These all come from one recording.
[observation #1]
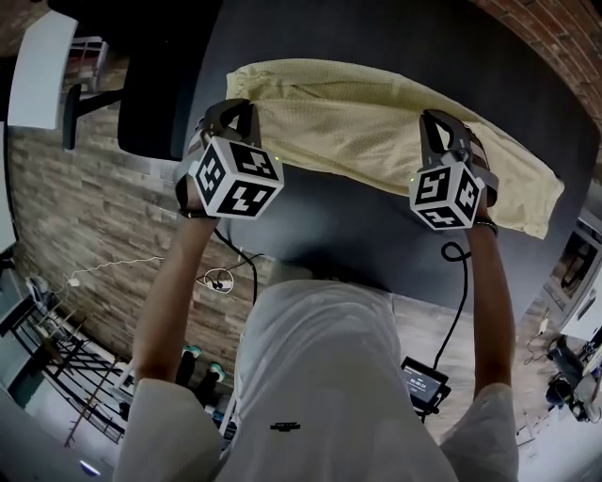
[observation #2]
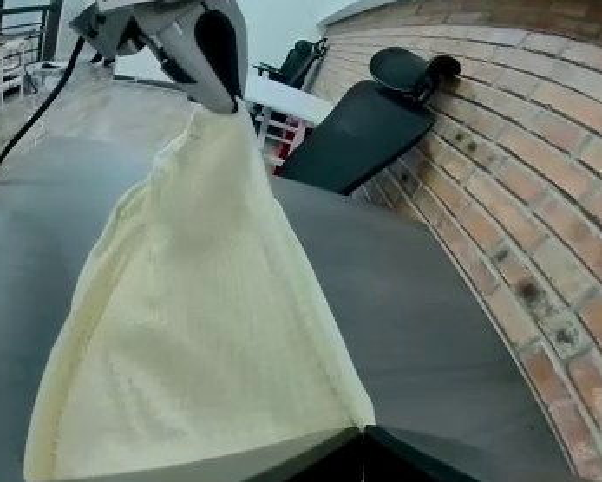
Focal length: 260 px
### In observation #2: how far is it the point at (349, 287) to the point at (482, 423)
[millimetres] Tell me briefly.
About 233 millimetres.

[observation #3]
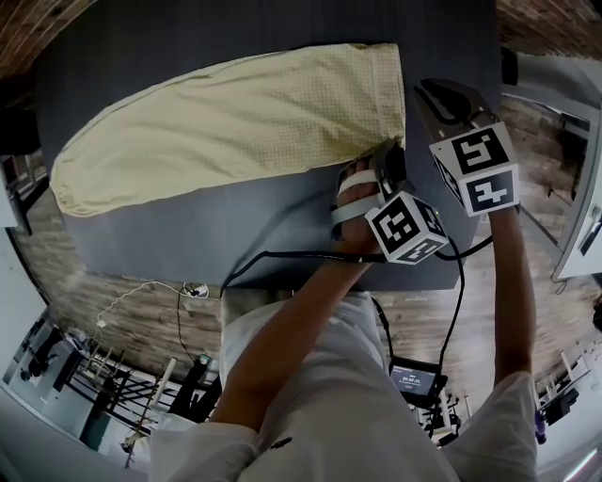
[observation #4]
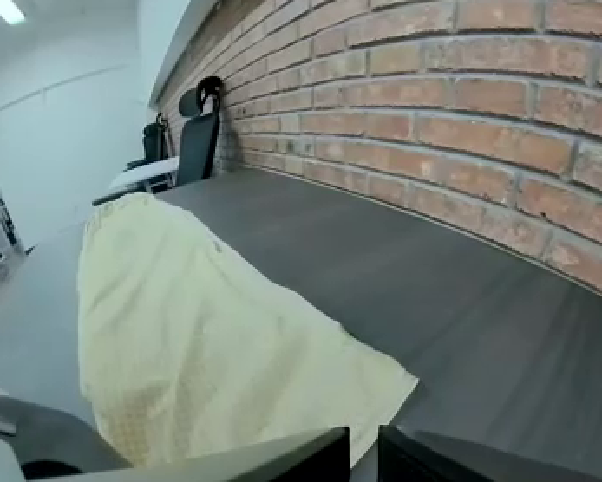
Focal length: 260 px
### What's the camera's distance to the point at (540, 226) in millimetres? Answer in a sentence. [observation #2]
It's 323 millimetres away.

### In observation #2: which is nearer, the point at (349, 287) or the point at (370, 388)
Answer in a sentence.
The point at (370, 388) is closest.

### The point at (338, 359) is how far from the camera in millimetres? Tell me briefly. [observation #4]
About 183 millimetres.

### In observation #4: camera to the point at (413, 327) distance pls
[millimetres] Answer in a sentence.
The point at (413, 327) sits about 207 millimetres away.

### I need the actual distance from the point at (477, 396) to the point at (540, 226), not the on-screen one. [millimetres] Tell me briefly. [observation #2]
About 304 millimetres.

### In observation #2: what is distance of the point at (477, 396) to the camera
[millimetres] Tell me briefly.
Roughly 226 millimetres.

